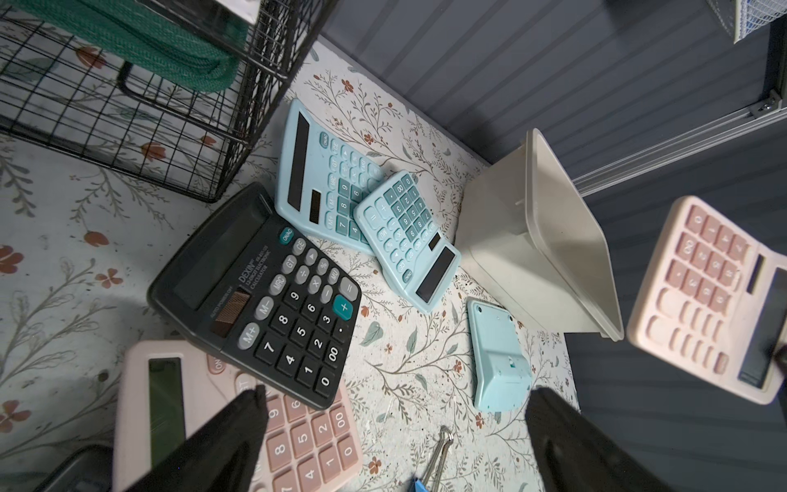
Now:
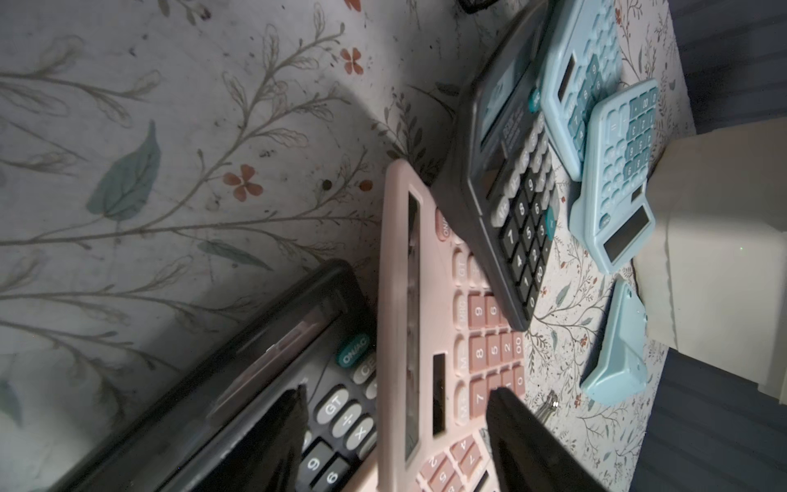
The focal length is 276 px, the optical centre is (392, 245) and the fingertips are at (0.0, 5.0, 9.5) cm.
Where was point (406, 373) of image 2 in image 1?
out of view
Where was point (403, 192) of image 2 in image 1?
[137, 364]
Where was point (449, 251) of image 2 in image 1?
[229, 378]
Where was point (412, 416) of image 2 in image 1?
out of view
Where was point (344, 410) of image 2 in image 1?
out of view
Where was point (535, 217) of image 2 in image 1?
[310, 315]
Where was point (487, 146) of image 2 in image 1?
[209, 302]
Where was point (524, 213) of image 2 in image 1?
[288, 321]
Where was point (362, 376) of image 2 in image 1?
out of view
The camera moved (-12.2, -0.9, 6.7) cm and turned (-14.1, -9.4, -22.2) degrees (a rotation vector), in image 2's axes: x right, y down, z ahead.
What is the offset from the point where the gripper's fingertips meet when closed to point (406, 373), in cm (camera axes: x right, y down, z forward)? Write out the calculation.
In image 1: out of view, so can't triangulate
Depth ~ 10.3 cm
Right of the camera ~ 0.5 cm
Down from the camera ~ 4.5 cm
Offset = (right, down, depth) - fingertips = (0.5, 4.5, 10.3) - (0.0, 5.0, 9.5) = (0.5, -0.5, 0.8) cm
Would the fingertips close on that exact spot? maybe
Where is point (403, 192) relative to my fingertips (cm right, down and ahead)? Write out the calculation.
In image 1: (137, 364)
Lens distortion: small
Without the rotation = (137, 364) rotated by (14.1, 9.4, 22.2) degrees = (206, 203)
Shift in x = 206 - 403 = -197 px
Pixels from centre = 206 - 392 = -186 px
Depth = (focal length * move right - pixels from centre * move ahead) / shift = (276 * (-12.2) - (-186) * 6.7) / (-197) = (-3367.2 - (-1246.2)) / (-197) = -2121 / (-197) = 10.8 cm
Right of the camera = (x - centre x) * depth / focal length = (403 - 392) * 10.8 / 276 = 0.4 cm
Down from the camera = (y - centre y) * depth / focal length = (192 - 245) * 10.8 / 276 = -2.1 cm
Offset = (right, down, depth) - fingertips = (0.4, -2.1, 10.8) - (0.0, 5.0, 9.5) = (0.4, -7.1, 1.3) cm
Would the fingertips close on that exact spot? no
